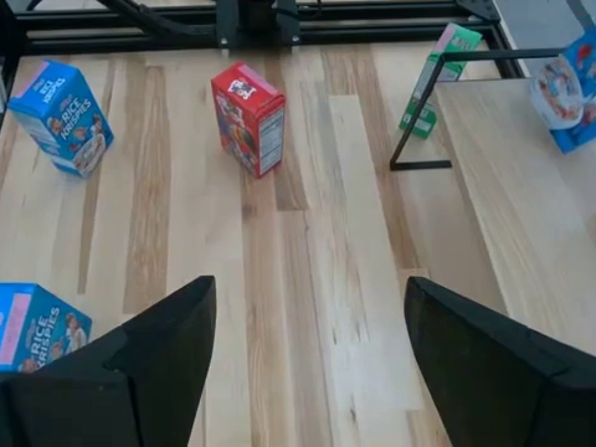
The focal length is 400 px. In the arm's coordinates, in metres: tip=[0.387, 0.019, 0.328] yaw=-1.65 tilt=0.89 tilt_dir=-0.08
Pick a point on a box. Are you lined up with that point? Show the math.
Box: pixel (54, 106)
Where the gripper would land if lowered vertically: (284, 413)
Offset right in the picture ≈ -0.243 m
Offset up in the picture ≈ 0.278 m
Picture right, in the arm's axes = (cos(yaw), sin(yaw)) = (cos(-1.65), sin(-1.65)) = (-0.079, -0.997)
Picture up, in the arm's axes = (-sin(yaw), cos(yaw)) = (0.997, -0.079)
Move = offset right × picture right + offset up × picture up = -0.243 × (-0.079, -0.997) + 0.278 × (0.997, -0.079) = (0.296, 0.220) m
New position = tip + move = (0.387, 0.019) + (0.296, 0.220) = (0.683, 0.239) m
Length of the move = √(0.296² + 0.220²) = 0.369 m
Lined up (within 0.02 m)? 0.369 ≥ 0.02, so no
